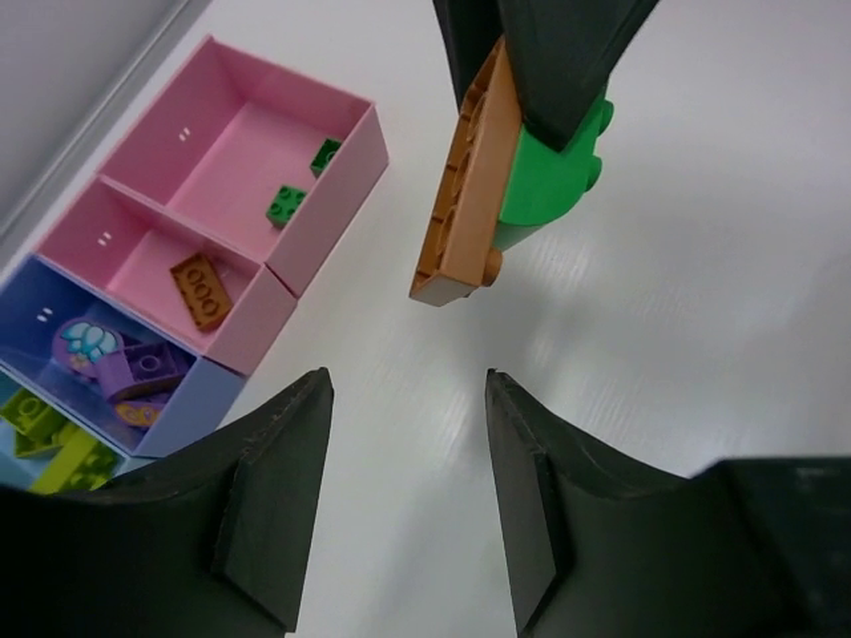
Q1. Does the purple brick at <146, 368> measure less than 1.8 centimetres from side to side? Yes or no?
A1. no

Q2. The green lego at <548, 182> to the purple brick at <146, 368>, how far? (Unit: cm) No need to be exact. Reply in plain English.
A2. Straight-line distance, the green lego at <548, 182> to the purple brick at <146, 368>: 35 centimetres.

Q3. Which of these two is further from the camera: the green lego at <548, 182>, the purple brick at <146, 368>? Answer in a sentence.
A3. Ranking the green lego at <548, 182> and the purple brick at <146, 368> by depth, the farther comes out as the purple brick.

